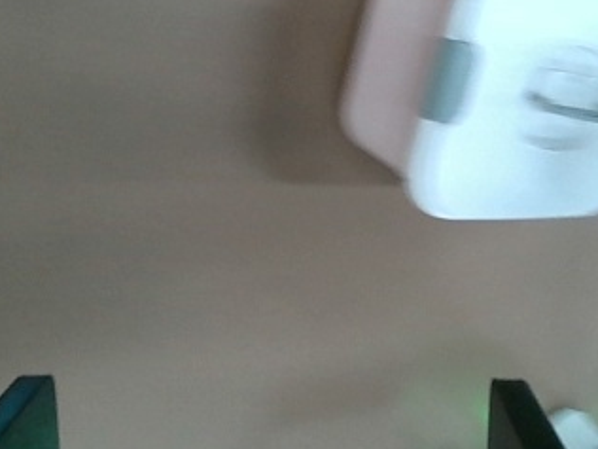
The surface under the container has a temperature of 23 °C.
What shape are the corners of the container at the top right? Its corners are rounded.
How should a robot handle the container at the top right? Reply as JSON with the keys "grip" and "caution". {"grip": "hold it gently by two opposite sides", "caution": "avoid squeezing hard or pulling on the grey piece at its edge"}
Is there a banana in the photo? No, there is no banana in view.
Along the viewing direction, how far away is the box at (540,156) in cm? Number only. 66.5
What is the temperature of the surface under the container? The surface is at 23 °C.
